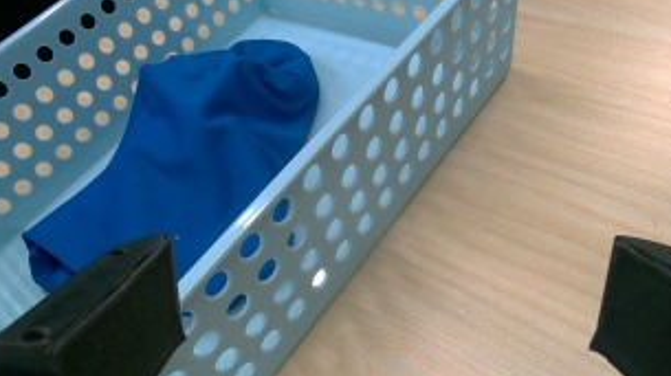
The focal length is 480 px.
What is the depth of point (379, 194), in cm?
19.7
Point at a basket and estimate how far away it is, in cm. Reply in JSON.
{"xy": [1, 144], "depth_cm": 25.6}
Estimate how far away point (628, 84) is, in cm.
23.5
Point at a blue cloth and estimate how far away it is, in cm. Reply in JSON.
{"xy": [225, 104], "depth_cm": 22.1}
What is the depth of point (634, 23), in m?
0.257
